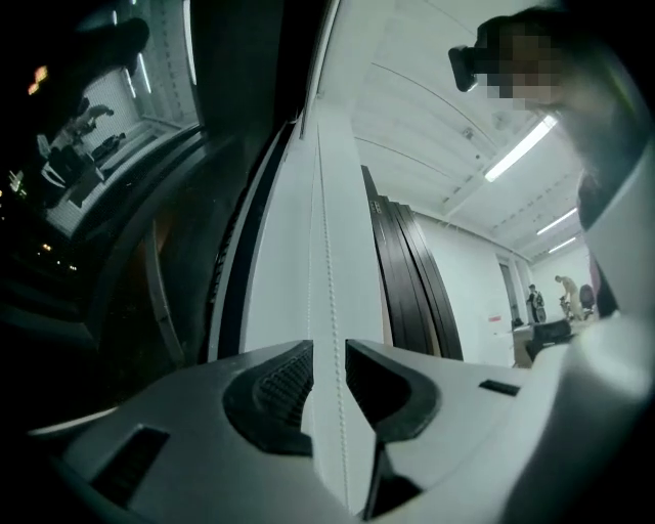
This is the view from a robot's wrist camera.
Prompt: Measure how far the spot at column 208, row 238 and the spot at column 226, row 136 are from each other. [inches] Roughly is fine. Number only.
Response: 6

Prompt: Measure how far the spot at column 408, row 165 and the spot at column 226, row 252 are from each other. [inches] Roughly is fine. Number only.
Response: 82

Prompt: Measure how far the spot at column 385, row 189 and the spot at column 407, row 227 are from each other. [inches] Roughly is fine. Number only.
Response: 60

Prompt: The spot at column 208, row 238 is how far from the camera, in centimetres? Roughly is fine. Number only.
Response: 17

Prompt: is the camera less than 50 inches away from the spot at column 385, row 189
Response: No.

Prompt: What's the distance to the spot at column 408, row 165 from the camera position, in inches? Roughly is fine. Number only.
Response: 60

